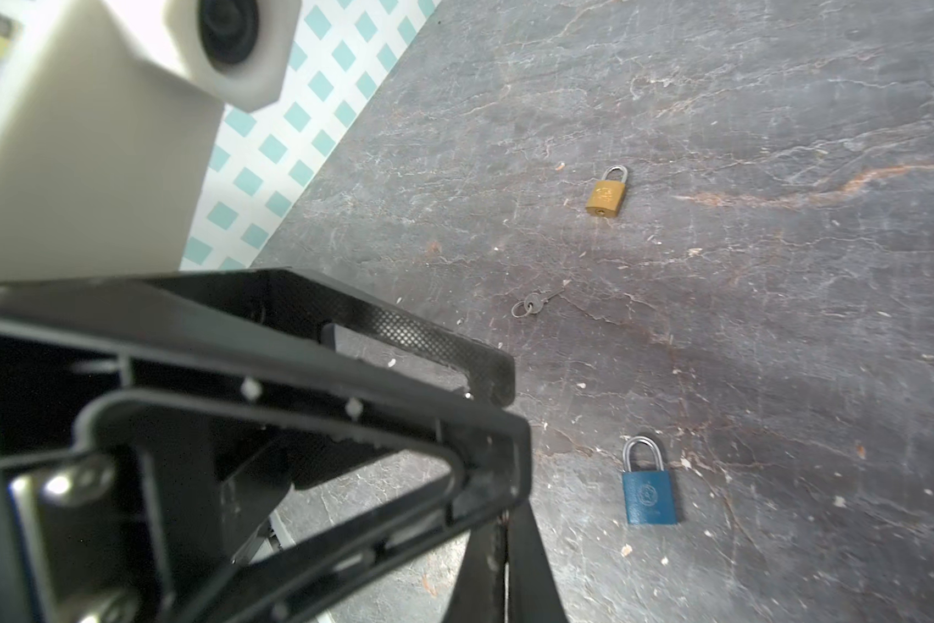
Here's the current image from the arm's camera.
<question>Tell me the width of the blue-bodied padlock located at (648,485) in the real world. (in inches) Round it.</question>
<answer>Something like 1 inch.</answer>
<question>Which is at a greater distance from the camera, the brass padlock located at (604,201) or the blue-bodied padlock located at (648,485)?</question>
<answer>The brass padlock lies farther out.</answer>
